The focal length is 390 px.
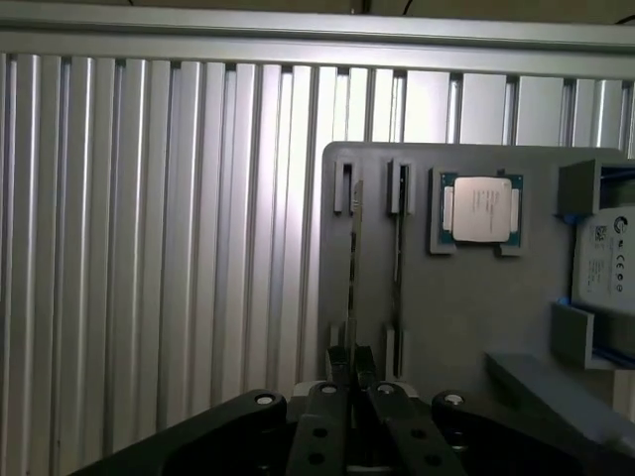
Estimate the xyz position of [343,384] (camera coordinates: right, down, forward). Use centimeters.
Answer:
(0.8, 4.2, 11.6)

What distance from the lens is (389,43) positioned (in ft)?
0.905

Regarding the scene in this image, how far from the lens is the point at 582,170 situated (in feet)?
0.784

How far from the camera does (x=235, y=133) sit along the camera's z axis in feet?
0.914

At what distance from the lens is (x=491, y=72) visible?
0.897ft

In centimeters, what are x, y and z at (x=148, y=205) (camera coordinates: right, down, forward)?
(-12.2, -2.7, 28.1)

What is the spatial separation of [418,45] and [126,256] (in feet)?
0.852

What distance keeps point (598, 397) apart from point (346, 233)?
0.694 ft

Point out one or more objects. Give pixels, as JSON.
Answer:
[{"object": "ram", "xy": [357, 248]}]

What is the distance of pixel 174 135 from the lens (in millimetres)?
281

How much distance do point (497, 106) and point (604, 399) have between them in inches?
8.64

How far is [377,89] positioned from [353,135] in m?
0.036

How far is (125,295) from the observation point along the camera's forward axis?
0.283m

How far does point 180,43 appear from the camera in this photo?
0.280 metres

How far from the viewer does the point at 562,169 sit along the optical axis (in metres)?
0.261
